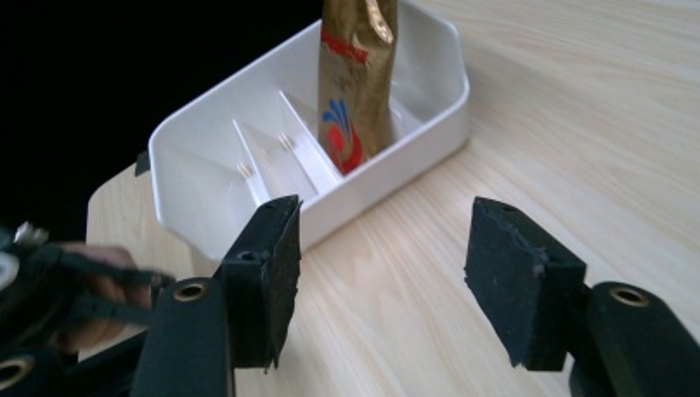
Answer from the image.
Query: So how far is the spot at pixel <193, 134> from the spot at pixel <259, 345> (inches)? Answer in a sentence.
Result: The direct distance between the spot at pixel <193, 134> and the spot at pixel <259, 345> works out to 11.8 in.
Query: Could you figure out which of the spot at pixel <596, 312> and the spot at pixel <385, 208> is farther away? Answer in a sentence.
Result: Comparing how far the spot at pixel <596, 312> and the spot at pixel <385, 208> are from the camera, the farther is the spot at pixel <385, 208>.
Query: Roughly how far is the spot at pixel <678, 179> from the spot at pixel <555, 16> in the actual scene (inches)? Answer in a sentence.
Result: In the real scene, the spot at pixel <678, 179> and the spot at pixel <555, 16> are separated by 8.2 in, point to point.
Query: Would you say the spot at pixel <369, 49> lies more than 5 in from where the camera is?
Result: yes
